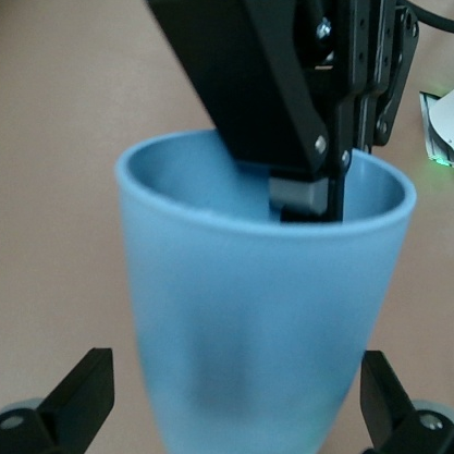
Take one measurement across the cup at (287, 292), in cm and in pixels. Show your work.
True span ≈ 8.8 cm
Endpoints: (131, 292), (384, 292)
Span in pixels = 384 − 131 = 253 px
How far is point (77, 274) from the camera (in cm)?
52.8
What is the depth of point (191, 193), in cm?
18.2
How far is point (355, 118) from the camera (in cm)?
18.7
